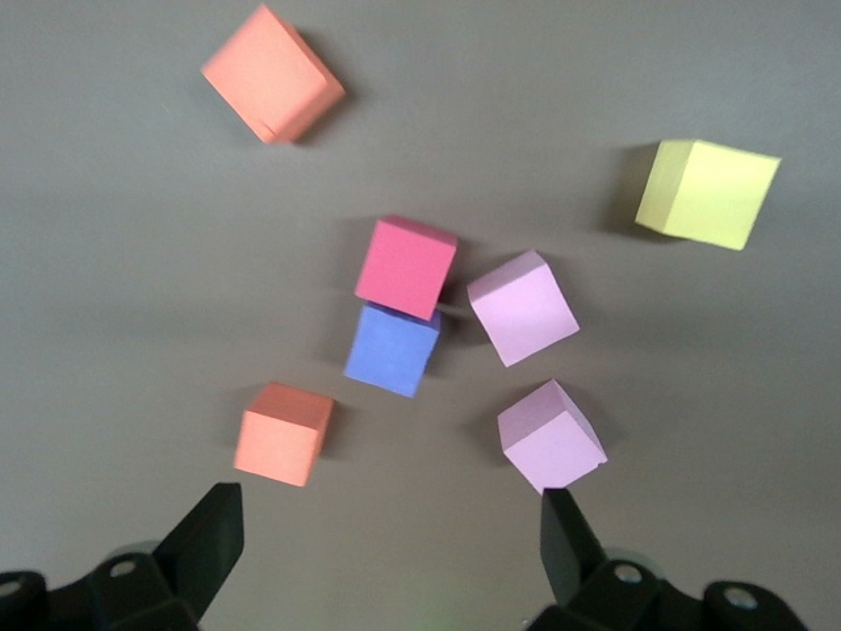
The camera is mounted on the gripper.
<question>Is the small matte yellow cube at <704, 193> or the red block at <284, 423> the nearer one?</question>
<answer>the small matte yellow cube</answer>
<question>From this vantage point, how far off is the pink cube at <410, 255>?</question>
<answer>about 37.7 cm</answer>
<question>What's the small matte yellow cube at <704, 193>'s width?</question>
<answer>about 7.8 cm</answer>
<question>So how far away from us is the pink block at <521, 308> in this picture?</question>
<answer>about 38.6 cm</answer>
